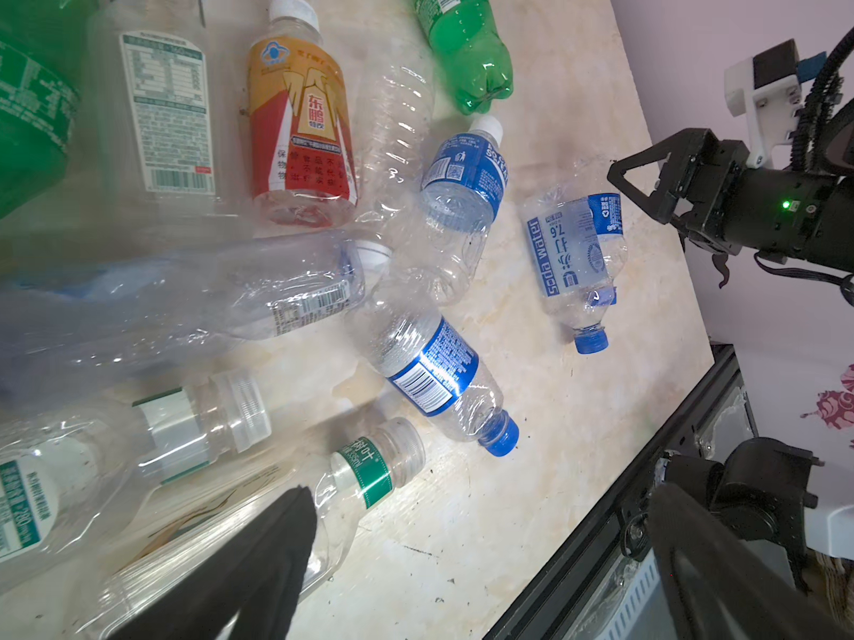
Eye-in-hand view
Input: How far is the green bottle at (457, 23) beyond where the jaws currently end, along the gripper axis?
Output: 0.314 m
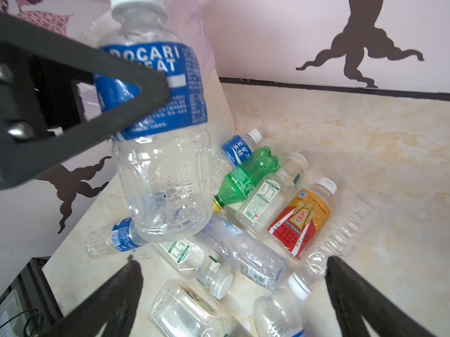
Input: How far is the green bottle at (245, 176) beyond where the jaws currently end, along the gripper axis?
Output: 0.247 m
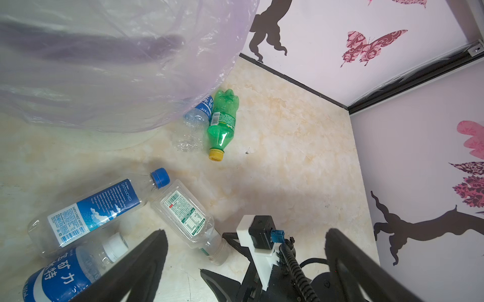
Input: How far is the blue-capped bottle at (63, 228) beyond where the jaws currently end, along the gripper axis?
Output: 0.085 m
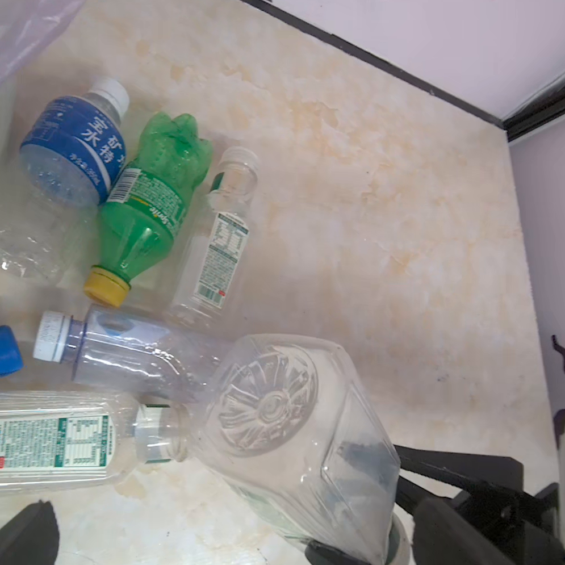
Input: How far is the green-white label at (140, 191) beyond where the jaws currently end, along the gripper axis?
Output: 0.229 m
